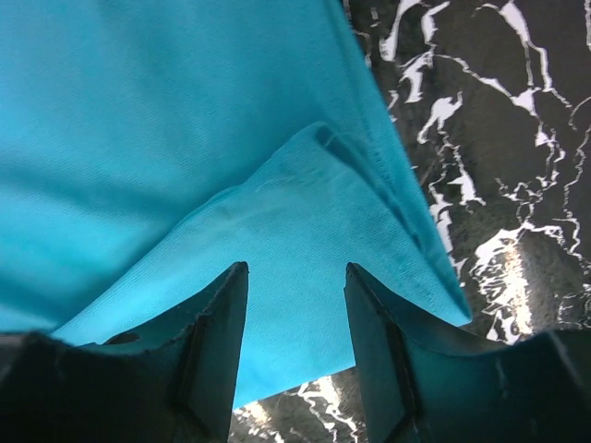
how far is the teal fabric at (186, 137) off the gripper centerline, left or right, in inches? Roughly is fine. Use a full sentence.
Relative to the jaws, the side-to-side position of the teal fabric at (186, 137) is 2 inches to the left.
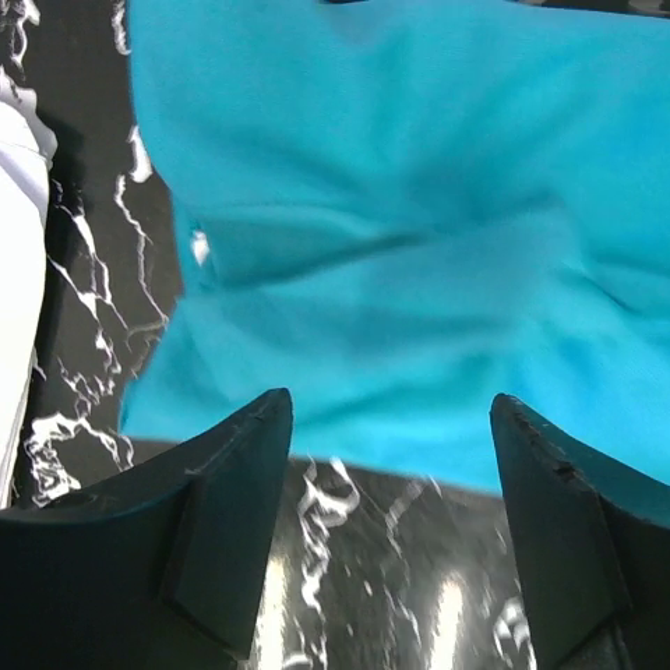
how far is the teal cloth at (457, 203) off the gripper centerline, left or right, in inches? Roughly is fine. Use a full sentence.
Relative to the jaws, the side-to-side position of the teal cloth at (457, 203) is 1 inch to the right.
